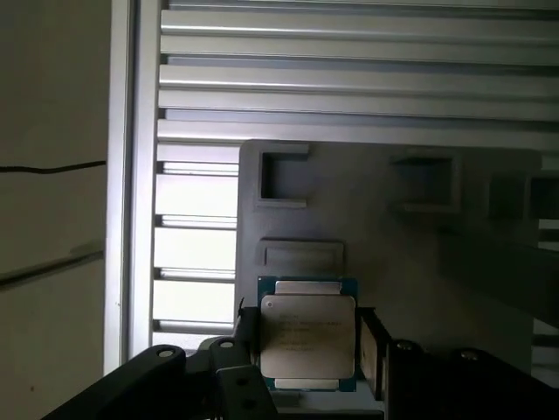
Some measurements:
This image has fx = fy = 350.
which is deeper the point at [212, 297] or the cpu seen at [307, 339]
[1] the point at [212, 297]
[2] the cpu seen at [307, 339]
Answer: 1
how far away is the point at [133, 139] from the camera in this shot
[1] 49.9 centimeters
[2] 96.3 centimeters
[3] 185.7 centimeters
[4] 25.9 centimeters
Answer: 4
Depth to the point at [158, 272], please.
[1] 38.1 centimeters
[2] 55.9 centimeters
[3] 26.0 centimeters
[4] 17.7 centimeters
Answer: 3
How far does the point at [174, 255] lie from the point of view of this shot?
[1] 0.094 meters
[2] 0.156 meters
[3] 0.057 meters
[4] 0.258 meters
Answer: 4
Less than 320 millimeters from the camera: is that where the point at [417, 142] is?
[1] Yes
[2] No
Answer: 1
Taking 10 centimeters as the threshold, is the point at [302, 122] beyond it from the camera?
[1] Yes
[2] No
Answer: 1
